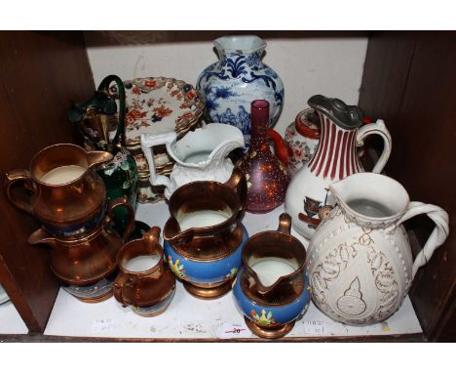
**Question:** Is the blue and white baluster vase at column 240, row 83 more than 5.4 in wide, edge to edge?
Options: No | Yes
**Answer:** Yes

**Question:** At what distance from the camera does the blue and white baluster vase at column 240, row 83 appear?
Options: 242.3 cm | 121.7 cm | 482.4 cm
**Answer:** 121.7 cm

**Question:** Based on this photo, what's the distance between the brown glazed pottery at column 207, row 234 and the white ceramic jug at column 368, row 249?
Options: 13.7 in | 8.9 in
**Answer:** 8.9 in

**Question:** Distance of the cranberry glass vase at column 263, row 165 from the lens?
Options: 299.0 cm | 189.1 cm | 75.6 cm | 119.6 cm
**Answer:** 119.6 cm

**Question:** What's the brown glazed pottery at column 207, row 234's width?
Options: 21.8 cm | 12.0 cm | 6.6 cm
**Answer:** 12.0 cm

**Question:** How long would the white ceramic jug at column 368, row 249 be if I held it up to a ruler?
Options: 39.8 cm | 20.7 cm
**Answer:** 20.7 cm

